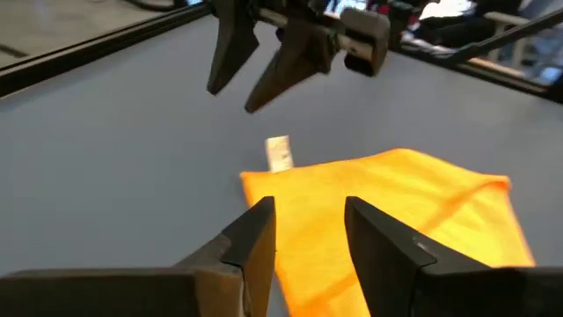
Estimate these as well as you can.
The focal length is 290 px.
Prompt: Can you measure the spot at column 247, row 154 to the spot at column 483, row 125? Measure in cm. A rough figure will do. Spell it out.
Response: thirty-seven centimetres

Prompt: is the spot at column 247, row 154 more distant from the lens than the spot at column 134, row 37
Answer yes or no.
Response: no

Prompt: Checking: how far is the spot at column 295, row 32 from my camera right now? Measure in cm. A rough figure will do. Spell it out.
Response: twenty-two centimetres

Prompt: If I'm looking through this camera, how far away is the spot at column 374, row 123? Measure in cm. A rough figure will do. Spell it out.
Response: thirty-seven centimetres

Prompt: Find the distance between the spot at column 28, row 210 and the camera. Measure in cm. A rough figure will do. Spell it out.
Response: nineteen centimetres

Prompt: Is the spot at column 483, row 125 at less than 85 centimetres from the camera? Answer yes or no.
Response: yes

